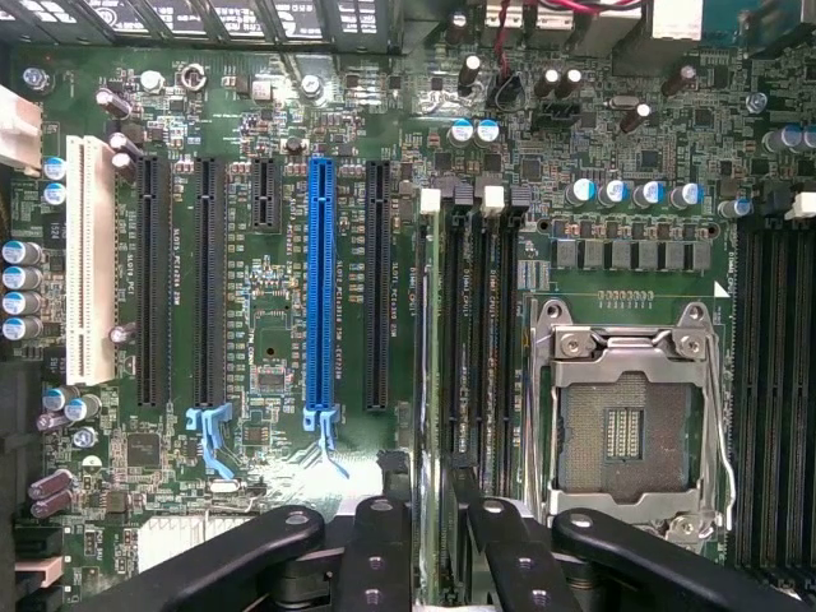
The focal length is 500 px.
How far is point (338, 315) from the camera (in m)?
0.188
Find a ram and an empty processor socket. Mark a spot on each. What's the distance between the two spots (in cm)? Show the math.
Ram: pixel (434, 381), depth ~ 18.8 cm
Empty processor socket: pixel (633, 421), depth ~ 19.1 cm
Gap in the image plane ~ 7.8 cm
Depth gap = 19.1 - 18.8 = 0.3 cm
Distance = sqrt(gap in the image plane**2 + depth gap**2) = sqrt(7.8**2 + 0.3**2) = 7.8 cm
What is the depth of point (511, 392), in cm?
19.0
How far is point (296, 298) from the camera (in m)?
0.188
